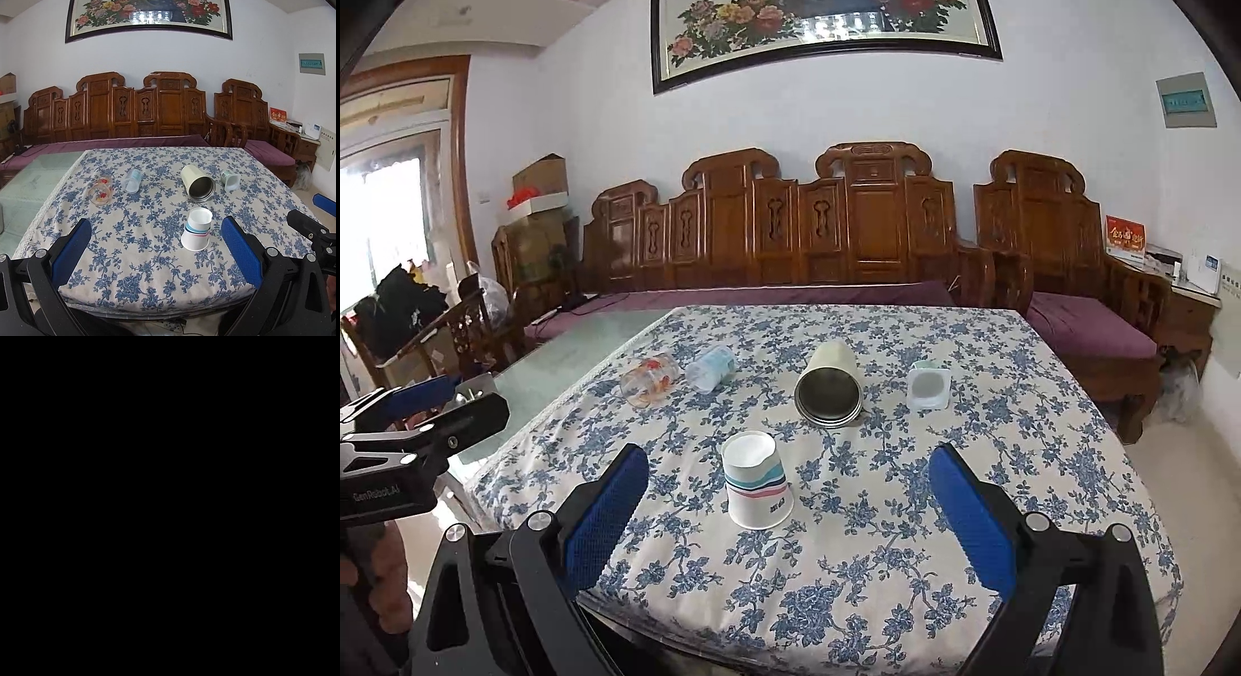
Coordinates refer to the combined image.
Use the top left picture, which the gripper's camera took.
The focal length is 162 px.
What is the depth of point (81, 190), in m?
0.550
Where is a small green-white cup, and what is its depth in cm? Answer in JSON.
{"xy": [229, 180], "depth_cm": 54.1}
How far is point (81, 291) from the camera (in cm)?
23.5
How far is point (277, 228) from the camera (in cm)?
36.6
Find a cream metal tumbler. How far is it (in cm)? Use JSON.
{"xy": [198, 183], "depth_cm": 50.8}
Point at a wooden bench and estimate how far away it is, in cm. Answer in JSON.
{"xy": [152, 113], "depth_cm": 149.2}
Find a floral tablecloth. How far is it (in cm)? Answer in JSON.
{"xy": [147, 257], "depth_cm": 32.7}
